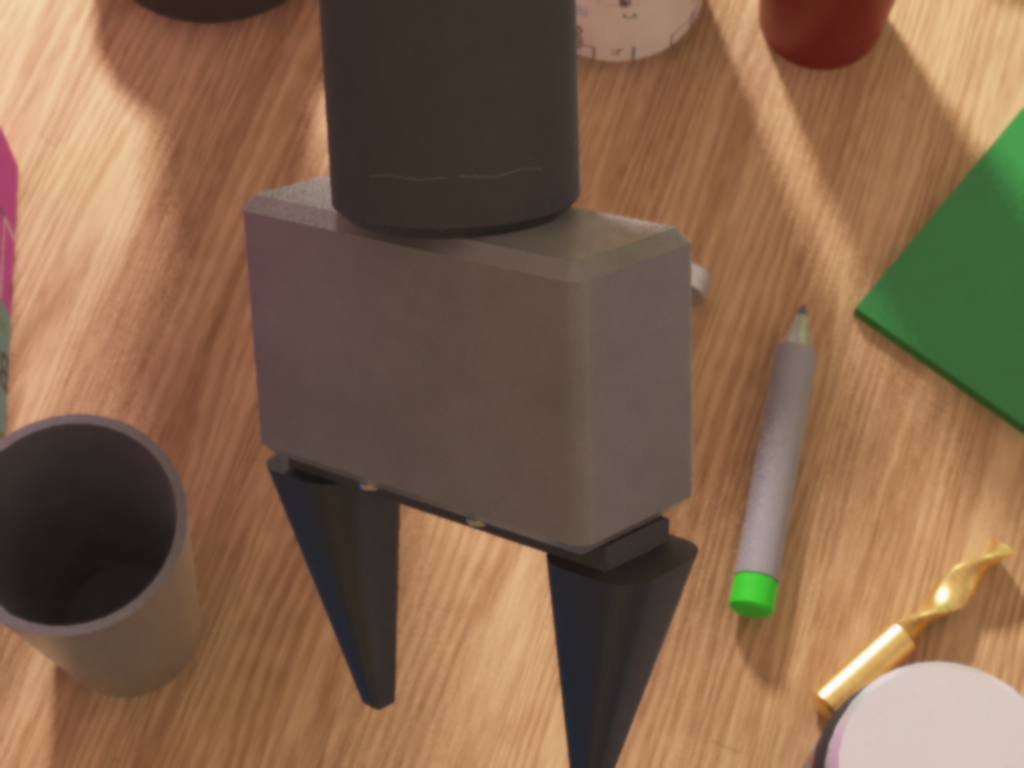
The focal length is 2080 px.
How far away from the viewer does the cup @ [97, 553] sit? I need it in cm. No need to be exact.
Approximately 69 centimeters
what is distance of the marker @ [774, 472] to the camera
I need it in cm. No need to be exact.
Approximately 70 centimeters
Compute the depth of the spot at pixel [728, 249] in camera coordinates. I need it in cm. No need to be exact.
Approximately 75 centimeters
